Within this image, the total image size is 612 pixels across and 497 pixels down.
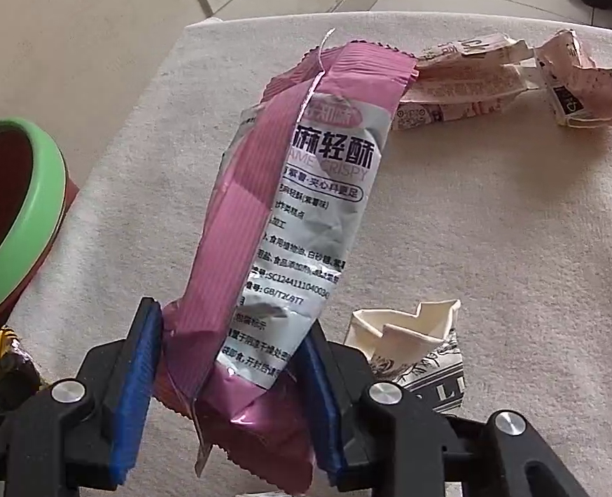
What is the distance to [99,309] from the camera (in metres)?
0.245

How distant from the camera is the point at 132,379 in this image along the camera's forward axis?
81 millimetres

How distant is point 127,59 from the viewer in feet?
1.842

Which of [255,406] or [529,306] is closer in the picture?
[255,406]

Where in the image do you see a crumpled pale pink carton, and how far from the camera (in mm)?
(515, 78), 224 mm

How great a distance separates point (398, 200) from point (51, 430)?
20.4cm

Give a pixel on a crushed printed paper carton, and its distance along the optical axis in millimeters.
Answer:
[409,343], 153 millimeters

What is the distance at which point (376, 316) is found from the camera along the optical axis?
0.186 m

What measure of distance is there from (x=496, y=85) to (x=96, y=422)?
0.837 ft

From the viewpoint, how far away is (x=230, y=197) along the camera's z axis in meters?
0.104

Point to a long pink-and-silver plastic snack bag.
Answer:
[292,225]

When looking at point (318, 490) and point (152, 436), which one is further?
point (152, 436)

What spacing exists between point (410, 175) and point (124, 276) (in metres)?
0.182

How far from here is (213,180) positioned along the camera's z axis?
0.269 metres

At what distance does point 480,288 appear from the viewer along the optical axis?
0.198 meters

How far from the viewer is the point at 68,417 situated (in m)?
0.066

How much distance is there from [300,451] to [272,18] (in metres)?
0.353

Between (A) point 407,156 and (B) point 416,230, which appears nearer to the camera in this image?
(B) point 416,230

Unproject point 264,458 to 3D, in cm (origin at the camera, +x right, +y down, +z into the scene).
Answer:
(-0.9, 5.4, 10.1)

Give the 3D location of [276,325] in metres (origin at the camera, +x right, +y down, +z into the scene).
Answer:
(-0.006, 0.018, 0.097)
